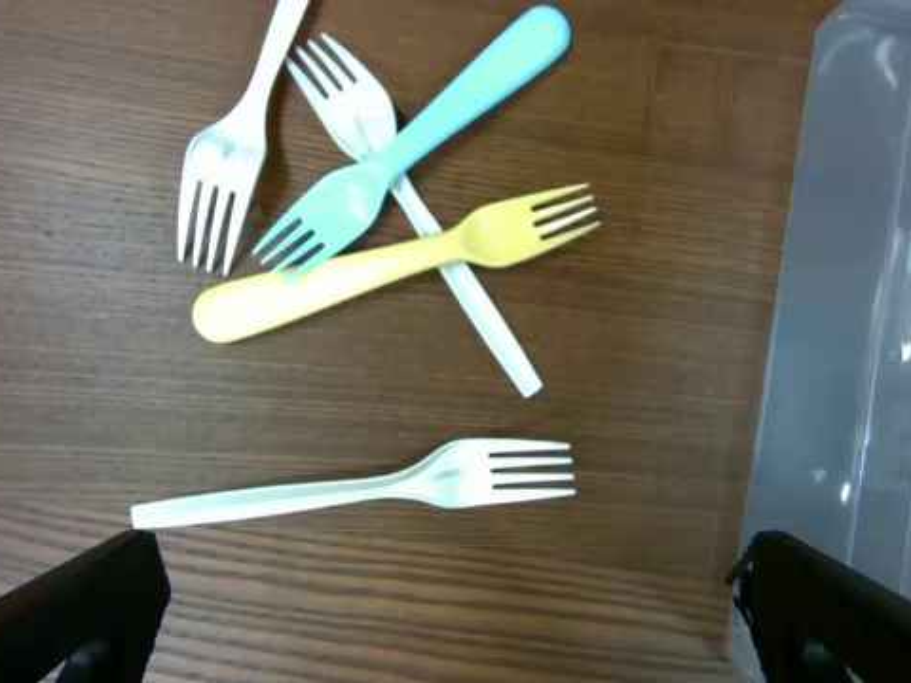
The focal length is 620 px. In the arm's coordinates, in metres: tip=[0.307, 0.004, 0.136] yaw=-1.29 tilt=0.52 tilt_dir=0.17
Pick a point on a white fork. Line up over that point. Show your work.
White fork: pixel (456, 480)
Where the gripper would land: (433, 452)
Offset right in the picture ~ 0.009 m
Offset up in the picture ~ -0.011 m
Picture right, in the arm's axes = (cos(yaw), sin(yaw)) = (cos(-1.29), sin(-1.29)) = (0.277, -0.961)
Picture up, in the arm's axes = (-sin(yaw), cos(yaw)) = (0.961, 0.277)
Move = offset right * picture right + offset up * picture up = 0.009 * (0.277, -0.961) + (-0.011) * (0.961, 0.277) = (-0.008, -0.012) m
Target = tip + move = (0.307, 0.004) + (-0.008, -0.012) = (0.299, -0.008) m
Distance to move = sqrt((-0.008)**2 + (-0.012)**2) = 0.014 m
Lined up before moving (within 0.02 m)? 0.014 < 0.02, so yes
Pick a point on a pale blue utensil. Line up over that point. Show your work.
Pale blue utensil: pixel (331, 217)
Where the gripper would land: (433, 452)
Offset right in the picture ~ -0.039 m
Offset up in the picture ~ 0.088 m
Picture right, in the arm's axes = (cos(yaw), sin(yaw)) = (cos(-1.29), sin(-1.29)) = (0.277, -0.961)
Picture up, in the arm's axes = (-sin(yaw), cos(yaw)) = (0.961, 0.277)
Move = offset right * picture right + offset up * picture up = -0.039 * (0.277, -0.961) + 0.088 * (0.961, 0.277) = (0.074, 0.062) m
Target = tip + move = (0.307, 0.004) + (0.074, 0.062) = (0.381, 0.066) m
Distance to move = sqrt(0.074**2 + 0.062**2) = 0.097 m
Lined up before moving (within 0.02 m)? 0.097 >= 0.02, so no
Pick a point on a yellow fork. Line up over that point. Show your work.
Yellow fork: pixel (503, 236)
Where the gripper would land: (433, 452)
Offset right in the picture ~ 0.026 m
Offset up in the picture ~ 0.084 m
Picture right, in the arm's axes = (cos(yaw), sin(yaw)) = (cos(-1.29), sin(-1.29)) = (0.277, -0.961)
Picture up, in the arm's axes = (-sin(yaw), cos(yaw)) = (0.961, 0.277)
Move = offset right * picture right + offset up * picture up = 0.026 * (0.277, -0.961) + 0.084 * (0.961, 0.277) = (0.088, -0.002) m
Target = tip + move = (0.307, 0.004) + (0.088, -0.002) = (0.395, 0.002) m
Distance to move = sqrt(0.088**2 + (-0.002)**2) = 0.088 m
Lined up before moving (within 0.02 m)? 0.088 >= 0.02, so no
